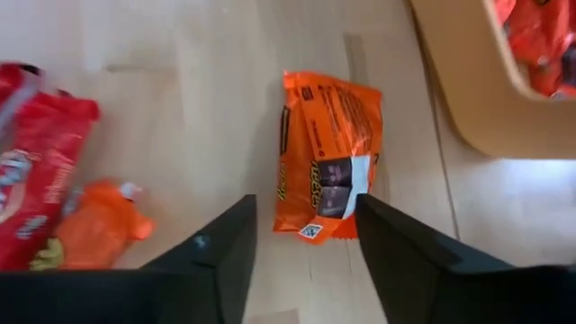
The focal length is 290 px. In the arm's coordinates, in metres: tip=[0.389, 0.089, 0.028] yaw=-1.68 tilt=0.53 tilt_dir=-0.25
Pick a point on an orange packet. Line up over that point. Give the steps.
Orange packet: pixel (327, 168)
Spot straight below the gripper: (307, 210)
Offset right in the image ≈ 0.008 m
Offset up in the image ≈ 0.017 m
Image right, in the arm's axes = (cos(yaw), sin(yaw)) = (cos(-1.68), sin(-1.68)) = (-0.109, -0.994)
Image up, in the arm's axes = (-sin(yaw), cos(yaw)) = (0.994, -0.109)
Move = offset right * image right + offset up * image up = 0.008 * (-0.109, -0.994) + 0.017 * (0.994, -0.109) = (0.016, -0.010) m
New position = tip + move = (0.389, 0.089) + (0.016, -0.010) = (0.405, 0.079) m
Distance to move = sqrt(0.016^2 + (-0.010)^2) = 0.019 m
Lined up before moving (within 0.02 m)? 0.019 < 0.02, so yes
